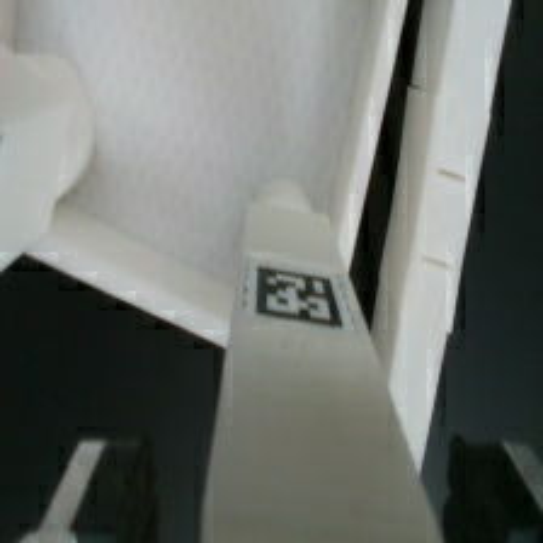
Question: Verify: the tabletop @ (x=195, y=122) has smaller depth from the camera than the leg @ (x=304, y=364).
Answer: no

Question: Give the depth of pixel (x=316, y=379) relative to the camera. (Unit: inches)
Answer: 2.9

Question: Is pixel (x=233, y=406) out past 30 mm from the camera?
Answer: yes

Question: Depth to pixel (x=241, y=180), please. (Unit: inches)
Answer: 6.9

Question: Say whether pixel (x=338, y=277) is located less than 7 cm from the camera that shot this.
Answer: no

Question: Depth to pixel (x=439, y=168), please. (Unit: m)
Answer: 0.146

